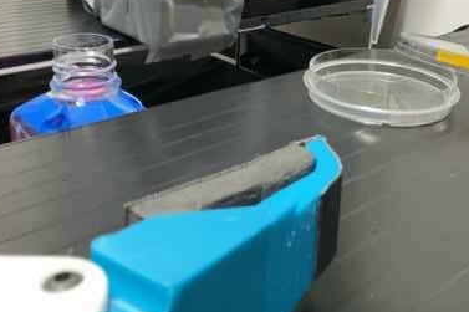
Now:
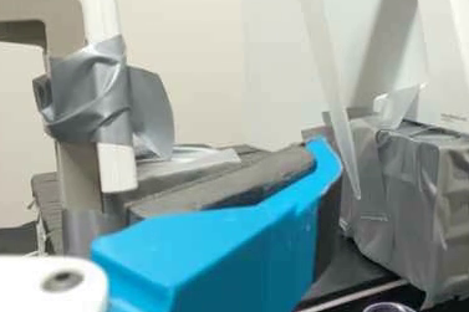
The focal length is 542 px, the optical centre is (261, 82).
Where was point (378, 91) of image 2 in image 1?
out of view
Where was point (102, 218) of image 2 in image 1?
out of view
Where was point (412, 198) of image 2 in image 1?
out of view
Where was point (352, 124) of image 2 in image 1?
out of view
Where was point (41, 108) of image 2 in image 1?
out of view
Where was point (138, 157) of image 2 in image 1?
out of view
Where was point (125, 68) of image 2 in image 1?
out of view
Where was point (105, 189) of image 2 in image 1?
out of view
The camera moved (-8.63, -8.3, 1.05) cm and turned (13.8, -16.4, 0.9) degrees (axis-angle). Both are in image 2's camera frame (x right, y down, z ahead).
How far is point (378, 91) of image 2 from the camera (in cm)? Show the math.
Same point in image 1: out of view, so can't triangulate
Estimated depth ~ 54.9 cm
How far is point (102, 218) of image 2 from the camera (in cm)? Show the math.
Same point in image 1: out of view, so can't triangulate
Estimated depth ~ 34.0 cm
